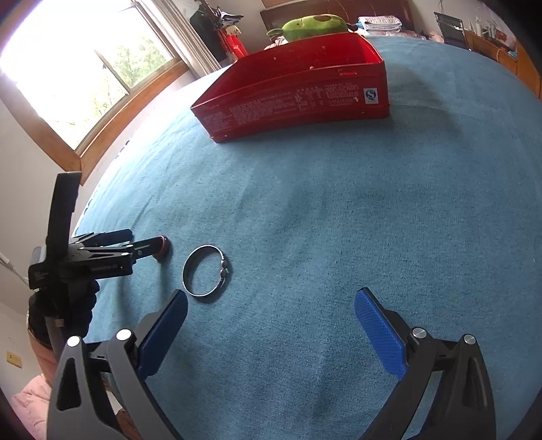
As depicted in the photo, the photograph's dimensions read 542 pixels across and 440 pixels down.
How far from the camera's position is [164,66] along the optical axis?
129.2 cm

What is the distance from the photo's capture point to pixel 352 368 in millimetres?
101

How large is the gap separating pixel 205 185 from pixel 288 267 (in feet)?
0.486

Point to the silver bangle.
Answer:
[206, 271]

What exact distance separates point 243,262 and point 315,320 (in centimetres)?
7.3

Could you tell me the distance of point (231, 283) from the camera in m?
0.162

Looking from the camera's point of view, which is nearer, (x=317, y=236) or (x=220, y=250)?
(x=317, y=236)

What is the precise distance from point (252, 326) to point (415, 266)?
0.121 m

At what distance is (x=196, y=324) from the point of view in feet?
0.509

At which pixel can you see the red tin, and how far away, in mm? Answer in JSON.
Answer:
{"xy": [298, 102], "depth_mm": 195}

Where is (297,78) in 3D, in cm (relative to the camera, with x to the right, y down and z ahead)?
(2.7, -15.5, 16.9)

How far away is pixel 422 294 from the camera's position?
0.104 metres

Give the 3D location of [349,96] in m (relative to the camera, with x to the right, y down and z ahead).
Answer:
(0.082, -0.141, 0.173)

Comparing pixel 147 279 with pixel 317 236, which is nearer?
pixel 317 236

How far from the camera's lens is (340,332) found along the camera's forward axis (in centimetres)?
11.5

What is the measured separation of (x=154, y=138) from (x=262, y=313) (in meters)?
0.513

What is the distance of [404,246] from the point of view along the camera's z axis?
0.404 feet

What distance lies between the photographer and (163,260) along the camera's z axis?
0.206 metres

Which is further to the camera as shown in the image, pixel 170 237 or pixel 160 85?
pixel 160 85
